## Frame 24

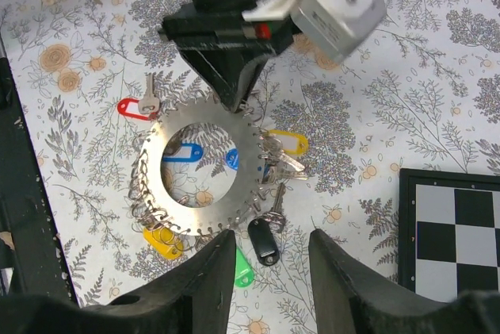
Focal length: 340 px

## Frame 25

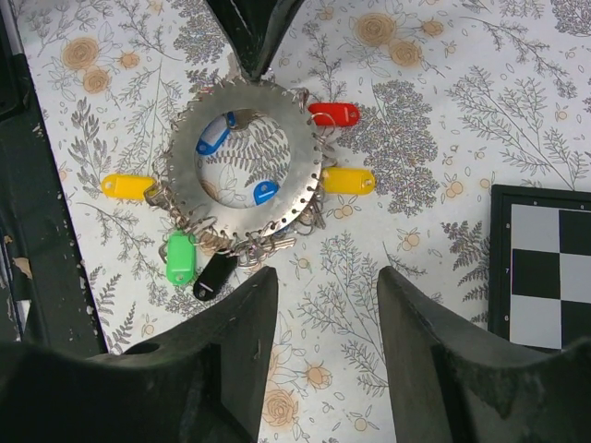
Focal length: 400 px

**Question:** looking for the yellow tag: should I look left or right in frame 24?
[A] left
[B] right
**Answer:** A

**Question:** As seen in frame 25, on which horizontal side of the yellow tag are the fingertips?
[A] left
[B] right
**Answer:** B

